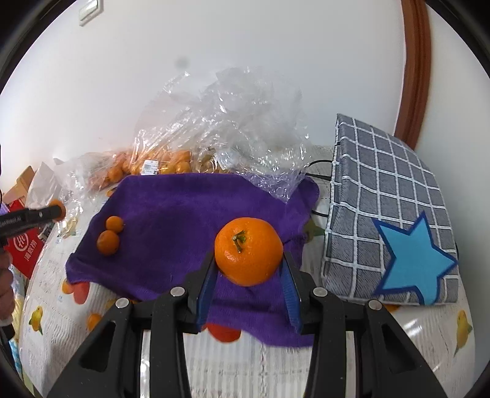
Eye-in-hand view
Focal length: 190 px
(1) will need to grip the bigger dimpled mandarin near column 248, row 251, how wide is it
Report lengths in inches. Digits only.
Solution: 1.6
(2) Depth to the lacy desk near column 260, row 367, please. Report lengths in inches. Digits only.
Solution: 5.4
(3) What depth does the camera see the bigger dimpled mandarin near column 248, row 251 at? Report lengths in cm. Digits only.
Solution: 9.9
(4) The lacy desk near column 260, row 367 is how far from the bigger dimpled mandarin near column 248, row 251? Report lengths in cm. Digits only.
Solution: 14.3
